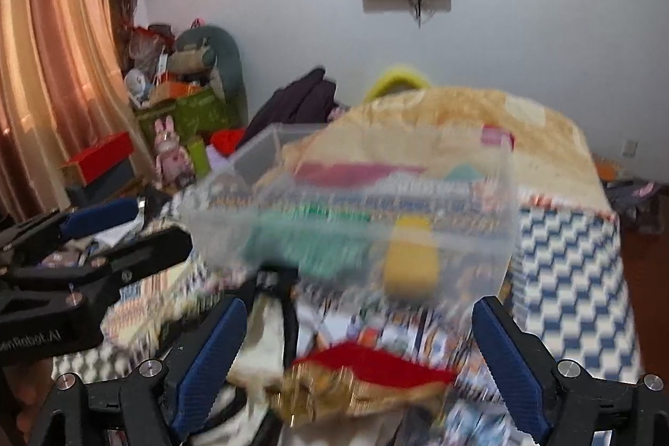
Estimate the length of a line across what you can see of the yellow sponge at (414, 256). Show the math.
Actual size ~ 3.2 cm
Opposite edges: (386, 256), (438, 256)
Size in the image = 438 - 386 = 52 px
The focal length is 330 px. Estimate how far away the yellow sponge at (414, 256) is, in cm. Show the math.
Depth = focal length * actual size / size in the image = 330 * 3.2 / 52 = 20.3 cm
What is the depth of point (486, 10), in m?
1.213
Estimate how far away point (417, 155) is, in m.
0.325
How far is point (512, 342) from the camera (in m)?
0.082
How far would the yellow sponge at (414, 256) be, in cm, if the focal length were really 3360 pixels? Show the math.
Depth = focal length * actual size / size in the image = 3360 * 3.2 / 52 = 206.8 cm
